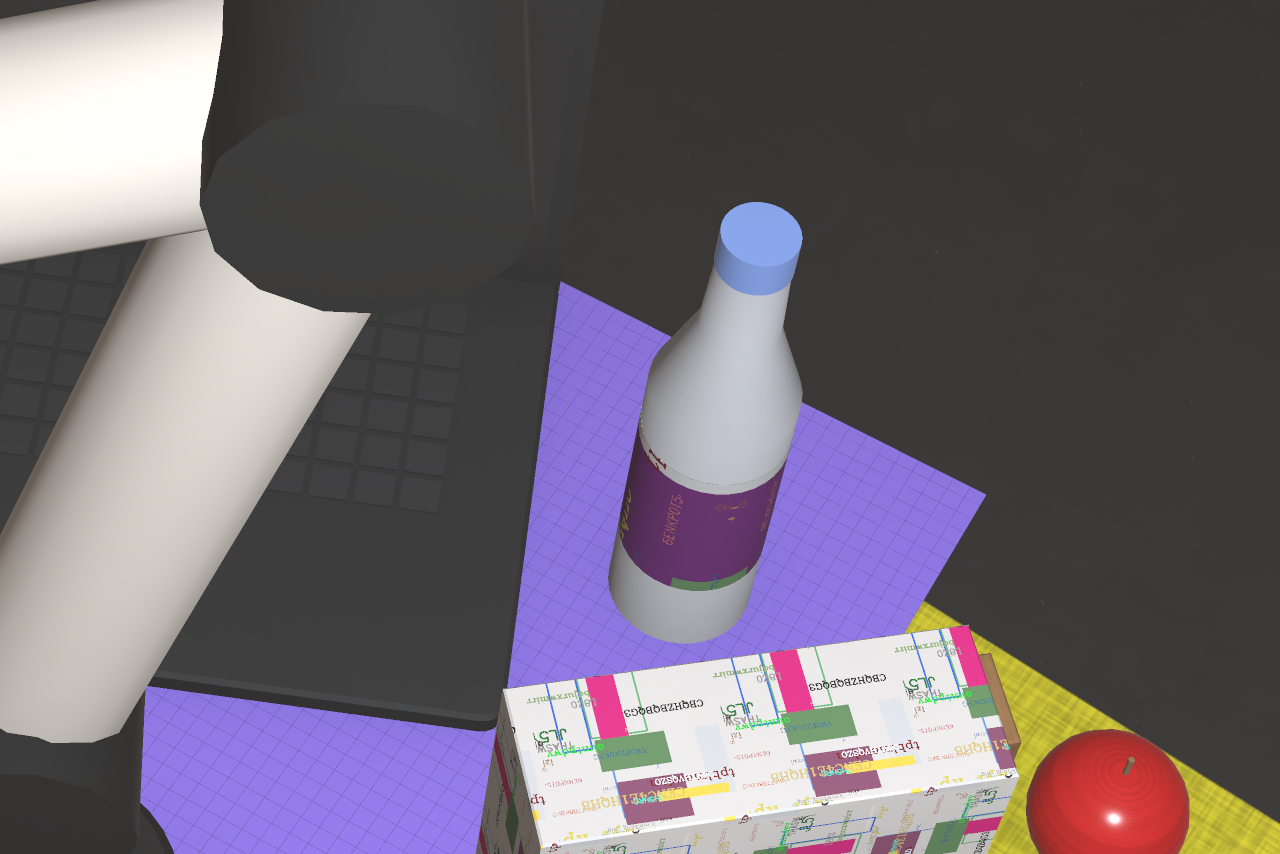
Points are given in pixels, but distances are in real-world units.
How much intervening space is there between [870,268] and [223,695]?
1080 millimetres

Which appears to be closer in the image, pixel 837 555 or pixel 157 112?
pixel 157 112

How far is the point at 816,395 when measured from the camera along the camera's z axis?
2.237 meters

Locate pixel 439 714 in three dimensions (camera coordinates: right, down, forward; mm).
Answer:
(-80, 115, 1301)

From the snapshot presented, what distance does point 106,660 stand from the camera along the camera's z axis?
102.2 centimetres

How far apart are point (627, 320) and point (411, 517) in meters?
0.152

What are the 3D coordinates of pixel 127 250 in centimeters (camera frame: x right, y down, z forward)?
(-22.3, -7.7, 141.8)

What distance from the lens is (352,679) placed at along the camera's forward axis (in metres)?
1.304

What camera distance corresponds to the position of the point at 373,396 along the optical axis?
138.7cm

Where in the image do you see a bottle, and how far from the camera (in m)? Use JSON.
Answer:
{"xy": [712, 441], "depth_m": 1.234}

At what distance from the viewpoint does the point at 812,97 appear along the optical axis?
94.41 inches

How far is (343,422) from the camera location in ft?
4.515

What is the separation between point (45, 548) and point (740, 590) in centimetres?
40.7

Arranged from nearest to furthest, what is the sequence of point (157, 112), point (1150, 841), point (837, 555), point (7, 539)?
point (157, 112) < point (7, 539) < point (1150, 841) < point (837, 555)

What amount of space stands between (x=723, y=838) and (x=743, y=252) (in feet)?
0.731

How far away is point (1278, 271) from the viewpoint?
2.353 metres

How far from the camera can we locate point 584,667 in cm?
133.5

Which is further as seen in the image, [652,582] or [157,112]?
[652,582]
